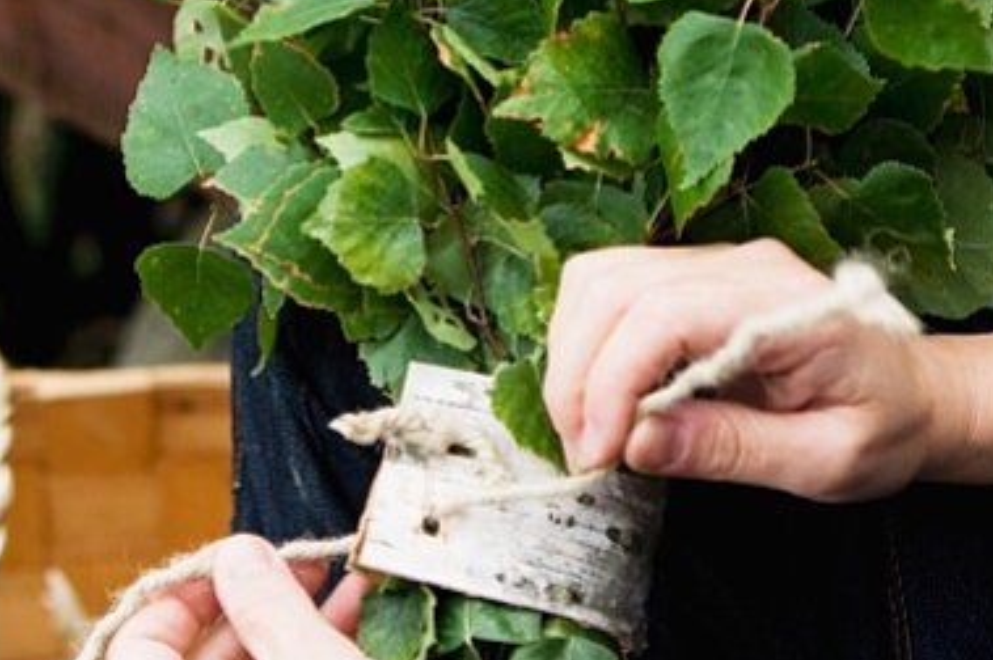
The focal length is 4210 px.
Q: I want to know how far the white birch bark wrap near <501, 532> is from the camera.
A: 4.3 feet.
